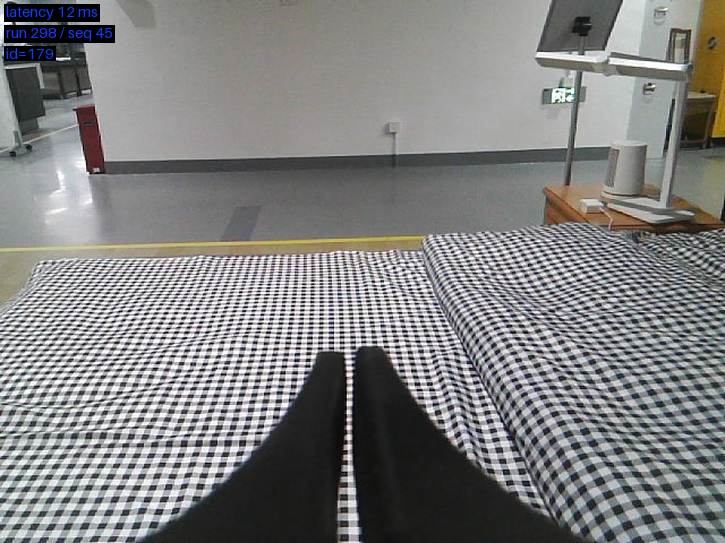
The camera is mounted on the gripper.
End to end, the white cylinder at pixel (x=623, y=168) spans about 0.6 ft.
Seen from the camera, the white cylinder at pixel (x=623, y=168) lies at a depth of 6.0 ft.
